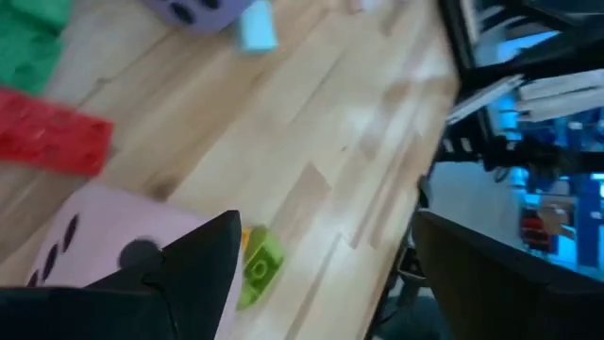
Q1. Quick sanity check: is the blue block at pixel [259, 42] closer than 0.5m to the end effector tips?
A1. yes

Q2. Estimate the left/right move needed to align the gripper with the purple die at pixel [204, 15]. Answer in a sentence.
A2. To line the gripper up with the purple die at pixel [204, 15], it needs to move 0.071m left.

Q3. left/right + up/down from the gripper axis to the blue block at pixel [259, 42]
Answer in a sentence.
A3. To center the blue block at pixel [259, 42] on the tool axis, the gripper moves 0.047m left and 0.071m up.

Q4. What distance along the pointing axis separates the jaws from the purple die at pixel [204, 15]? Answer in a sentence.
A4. Along where the gripper points, the separation between its tips and the purple die at pixel [204, 15] is 0.109m.

